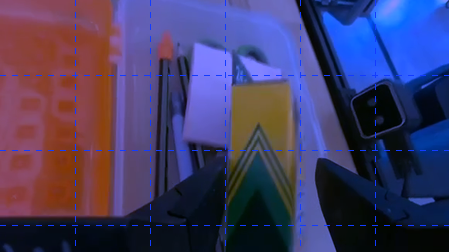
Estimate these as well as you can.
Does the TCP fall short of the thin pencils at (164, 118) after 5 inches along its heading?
nope
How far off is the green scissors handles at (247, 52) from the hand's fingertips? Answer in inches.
5.4 inches
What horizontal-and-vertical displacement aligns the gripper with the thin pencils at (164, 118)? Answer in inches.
2.6 inches to the left, then 0.2 inches up
